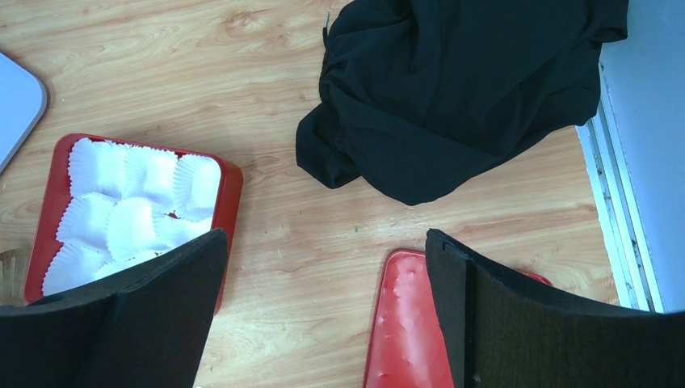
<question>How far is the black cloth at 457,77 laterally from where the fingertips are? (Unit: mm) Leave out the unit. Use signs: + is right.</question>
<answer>+128</answer>
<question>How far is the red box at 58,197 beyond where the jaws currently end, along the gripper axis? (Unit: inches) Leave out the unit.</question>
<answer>6.0</answer>
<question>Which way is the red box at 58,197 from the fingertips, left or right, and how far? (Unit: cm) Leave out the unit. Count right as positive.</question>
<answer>-29.9</answer>
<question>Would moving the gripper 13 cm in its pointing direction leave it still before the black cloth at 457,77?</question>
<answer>Yep.</answer>
